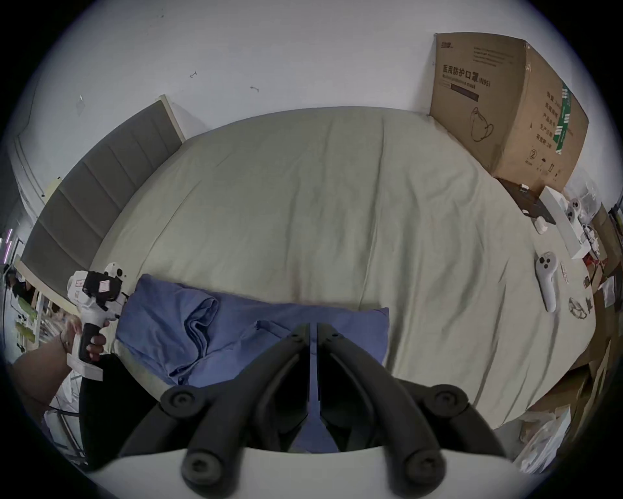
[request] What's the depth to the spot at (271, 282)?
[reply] 0.260 meters
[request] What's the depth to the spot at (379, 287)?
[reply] 0.235 meters
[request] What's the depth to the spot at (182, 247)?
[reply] 0.326 meters
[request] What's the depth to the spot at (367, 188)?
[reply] 0.345 meters
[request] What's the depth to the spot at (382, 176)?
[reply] 0.364 meters
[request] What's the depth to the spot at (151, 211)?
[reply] 0.442 meters
